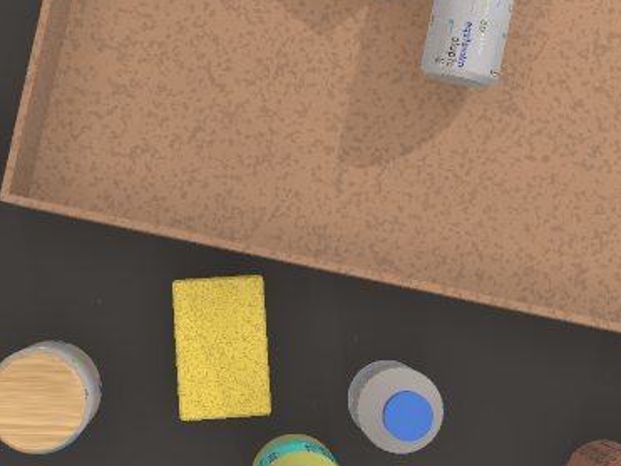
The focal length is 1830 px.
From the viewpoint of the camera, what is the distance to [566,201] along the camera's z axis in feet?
4.147

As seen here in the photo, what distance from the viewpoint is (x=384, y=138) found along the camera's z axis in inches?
49.53

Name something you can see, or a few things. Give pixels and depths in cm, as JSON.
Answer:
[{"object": "bottle", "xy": [395, 406], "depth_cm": 111.3}]

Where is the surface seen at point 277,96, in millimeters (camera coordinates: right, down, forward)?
(-23, -94, 1255)

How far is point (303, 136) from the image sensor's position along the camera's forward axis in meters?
1.255

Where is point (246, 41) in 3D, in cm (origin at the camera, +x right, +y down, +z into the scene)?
(-4.4, -13.2, 125.4)

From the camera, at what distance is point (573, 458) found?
4.107 feet

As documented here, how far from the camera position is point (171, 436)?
1.250 metres

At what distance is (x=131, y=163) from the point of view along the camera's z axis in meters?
1.249

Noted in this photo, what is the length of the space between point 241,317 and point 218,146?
0.119 meters

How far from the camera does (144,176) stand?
124.9 cm

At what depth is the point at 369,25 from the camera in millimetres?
1259
